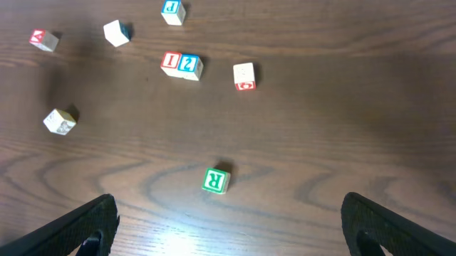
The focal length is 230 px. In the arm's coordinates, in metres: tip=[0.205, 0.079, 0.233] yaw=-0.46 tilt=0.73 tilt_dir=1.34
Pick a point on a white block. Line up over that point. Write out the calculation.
White block: pixel (59, 121)
Going straight down, the gripper lands at: (260, 198)
Gap right in the picture ≈ -0.332 m
Gap up in the picture ≈ 0.121 m
Picture right, in the arm's axes = (cos(yaw), sin(yaw)) = (cos(-0.46), sin(-0.46)) = (0.896, -0.444)
Picture up, in the arm's axes = (-sin(yaw), cos(yaw)) = (0.444, 0.896)
Move = gap right × picture right + gap up × picture up = -0.332 × (0.896, -0.444) + 0.121 × (0.444, 0.896) = (-0.244, 0.256) m
Target = tip + move = (0.205, 0.079) + (-0.244, 0.256) = (-0.039, 0.335) m
Distance to move = √((-0.244)² + 0.256²) = 0.354 m
Lined up before moving (within 0.02 m)? 0.354 ≥ 0.02, so no
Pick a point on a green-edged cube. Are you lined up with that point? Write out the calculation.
Green-edged cube: pixel (216, 181)
Going straight down, the gripper lands at: (260, 198)
Gap right in the picture ≈ -0.058 m
Gap up in the picture ≈ 0.022 m
Picture right, in the arm's axes = (cos(yaw), sin(yaw)) = (cos(-0.46), sin(-0.46)) = (0.896, -0.444)
Picture up, in the arm's axes = (-sin(yaw), cos(yaw)) = (0.444, 0.896)
Move = gap right × picture right + gap up × picture up = -0.058 × (0.896, -0.444) + 0.022 × (0.444, 0.896) = (-0.042, 0.045) m
Target = tip + move = (0.205, 0.079) + (-0.042, 0.045) = (0.163, 0.124) m
Distance to move = √((-0.042)² + 0.045²) = 0.062 m
Lined up (within 0.02 m)? 0.062 ≥ 0.02, so no
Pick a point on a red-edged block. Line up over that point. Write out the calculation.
Red-edged block: pixel (172, 57)
Going straight down, the gripper lands at: (260, 198)
Gap right in the picture ≈ -0.133 m
Gap up in the picture ≈ 0.220 m
Picture right, in the arm's axes = (cos(yaw), sin(yaw)) = (cos(-0.46), sin(-0.46)) = (0.896, -0.444)
Picture up, in the arm's axes = (-sin(yaw), cos(yaw)) = (0.444, 0.896)
Move = gap right × picture right + gap up × picture up = -0.133 × (0.896, -0.444) + 0.220 × (0.444, 0.896) = (-0.021, 0.256) m
Target = tip + move = (0.205, 0.079) + (-0.021, 0.256) = (0.184, 0.335) m
Distance to move = √((-0.021)² + 0.256²) = 0.257 m
Lined up before moving (within 0.02 m)? 0.257 ≥ 0.02, so no
